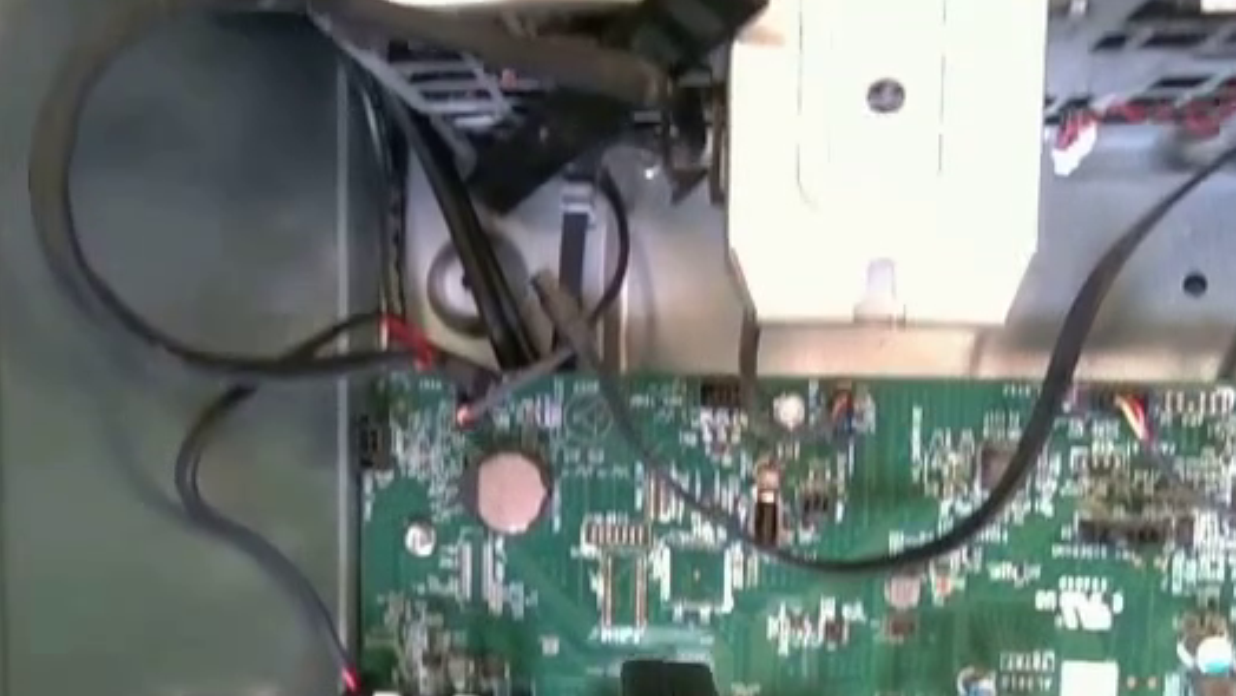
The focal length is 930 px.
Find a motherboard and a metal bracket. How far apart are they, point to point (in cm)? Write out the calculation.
Motherboard: pixel (902, 536), depth ~ 23.3 cm
Metal bracket: pixel (890, 123), depth ~ 14.8 cm
Gap across the image ~ 8.1 cm
Depth gap = 23.3 - 14.8 = 8.5 cm
Total distance = sqrt(gap across the image**2 + depth gap**2) = sqrt(8.1**2 + 8.5**2) = 11.7 cm
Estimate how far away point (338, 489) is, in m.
0.241
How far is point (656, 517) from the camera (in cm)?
24.0
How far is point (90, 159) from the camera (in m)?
0.145
